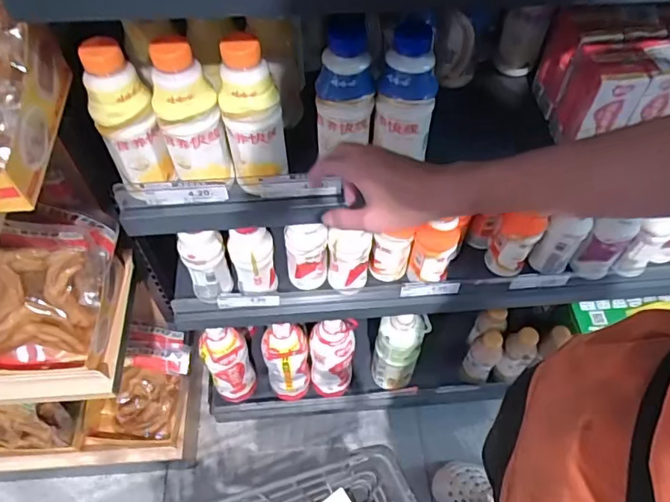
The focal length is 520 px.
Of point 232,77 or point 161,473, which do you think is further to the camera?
point 161,473

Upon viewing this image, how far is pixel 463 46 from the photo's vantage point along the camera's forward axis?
0.72 m

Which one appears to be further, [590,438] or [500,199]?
[500,199]

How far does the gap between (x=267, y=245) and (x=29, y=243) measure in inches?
12.48

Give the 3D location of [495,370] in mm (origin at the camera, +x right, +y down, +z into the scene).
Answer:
(359, 269, 1174)

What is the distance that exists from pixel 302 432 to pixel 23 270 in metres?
0.78

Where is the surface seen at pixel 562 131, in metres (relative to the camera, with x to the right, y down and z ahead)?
(0.303, -0.160, 0.698)

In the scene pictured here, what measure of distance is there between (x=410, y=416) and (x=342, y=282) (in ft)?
1.88

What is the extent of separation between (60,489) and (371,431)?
0.73 meters

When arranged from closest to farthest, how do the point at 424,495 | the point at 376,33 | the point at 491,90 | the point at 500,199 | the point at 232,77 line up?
the point at 500,199 < the point at 232,77 < the point at 376,33 < the point at 491,90 < the point at 424,495

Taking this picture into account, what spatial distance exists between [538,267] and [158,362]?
0.79 m

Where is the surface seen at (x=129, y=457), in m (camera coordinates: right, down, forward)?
(-0.429, 0.433, 1.098)

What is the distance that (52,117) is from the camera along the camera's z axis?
525 mm

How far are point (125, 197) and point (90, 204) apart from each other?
0.16 meters

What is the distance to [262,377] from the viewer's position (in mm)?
1208

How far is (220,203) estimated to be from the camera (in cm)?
65.3

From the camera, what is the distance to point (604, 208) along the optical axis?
420 millimetres

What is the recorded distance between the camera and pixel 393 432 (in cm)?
127.8

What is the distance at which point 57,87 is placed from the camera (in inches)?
21.01

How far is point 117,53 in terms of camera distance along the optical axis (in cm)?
52.3

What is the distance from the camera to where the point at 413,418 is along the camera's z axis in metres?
1.28

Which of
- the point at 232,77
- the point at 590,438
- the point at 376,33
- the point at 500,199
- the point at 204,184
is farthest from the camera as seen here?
the point at 376,33

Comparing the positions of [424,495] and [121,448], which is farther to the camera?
[424,495]
